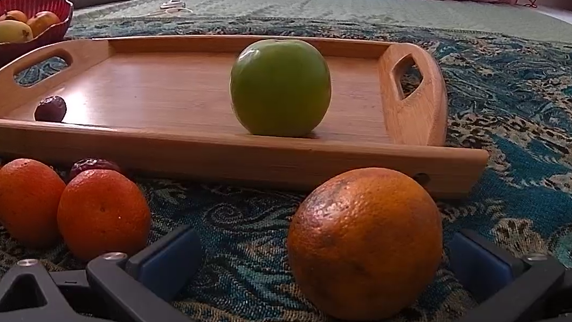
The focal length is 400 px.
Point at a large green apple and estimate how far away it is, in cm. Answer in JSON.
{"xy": [278, 80], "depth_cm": 20.8}
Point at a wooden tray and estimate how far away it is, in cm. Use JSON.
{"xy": [147, 102], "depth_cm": 28.2}
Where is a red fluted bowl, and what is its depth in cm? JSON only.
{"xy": [45, 0], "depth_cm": 55.8}
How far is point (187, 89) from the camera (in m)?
0.307
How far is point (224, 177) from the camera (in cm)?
19.2
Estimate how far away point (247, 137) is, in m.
0.189
